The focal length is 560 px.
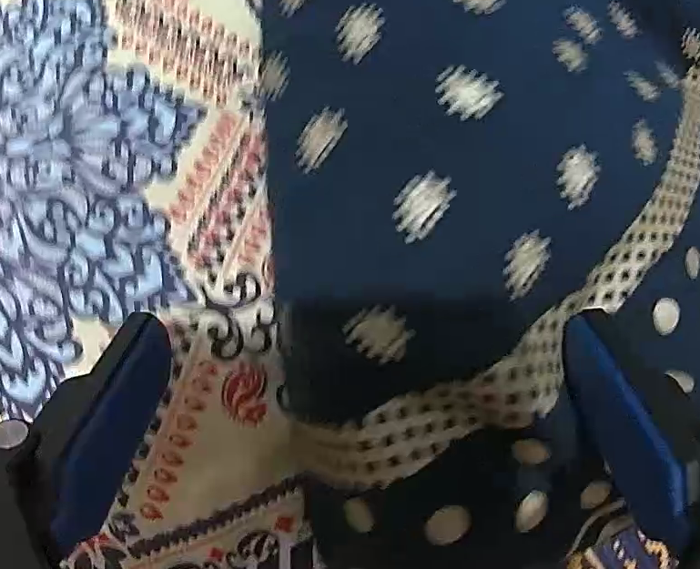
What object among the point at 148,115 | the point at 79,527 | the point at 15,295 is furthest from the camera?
the point at 148,115

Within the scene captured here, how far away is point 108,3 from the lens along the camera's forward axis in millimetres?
144

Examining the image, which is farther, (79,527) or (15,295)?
(15,295)

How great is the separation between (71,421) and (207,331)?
6.4cm

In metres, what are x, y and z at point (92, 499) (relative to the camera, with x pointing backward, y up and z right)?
(-0.078, -0.036, -0.040)

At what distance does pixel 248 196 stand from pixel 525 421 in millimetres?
95

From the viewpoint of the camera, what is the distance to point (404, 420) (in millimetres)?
115

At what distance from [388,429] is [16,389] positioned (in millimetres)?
88

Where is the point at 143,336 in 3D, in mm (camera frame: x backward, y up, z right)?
(-103, -11, -39)

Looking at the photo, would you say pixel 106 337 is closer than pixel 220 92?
Yes

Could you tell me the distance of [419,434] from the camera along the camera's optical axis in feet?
0.379

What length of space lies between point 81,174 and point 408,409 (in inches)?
3.88

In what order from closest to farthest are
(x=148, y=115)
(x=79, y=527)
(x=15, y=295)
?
(x=79, y=527) < (x=15, y=295) < (x=148, y=115)

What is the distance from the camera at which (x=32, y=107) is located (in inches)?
5.04

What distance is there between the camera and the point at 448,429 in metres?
0.115

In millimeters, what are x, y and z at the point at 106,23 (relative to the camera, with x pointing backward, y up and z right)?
(-142, 74, -74)

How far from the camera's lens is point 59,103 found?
132mm

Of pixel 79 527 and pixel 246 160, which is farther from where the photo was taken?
pixel 246 160

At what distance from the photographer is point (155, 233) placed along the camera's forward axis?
0.458 feet

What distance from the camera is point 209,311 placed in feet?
0.469

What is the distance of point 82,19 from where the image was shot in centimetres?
13.8

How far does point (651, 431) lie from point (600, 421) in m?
0.019

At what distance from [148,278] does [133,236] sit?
0.45 inches
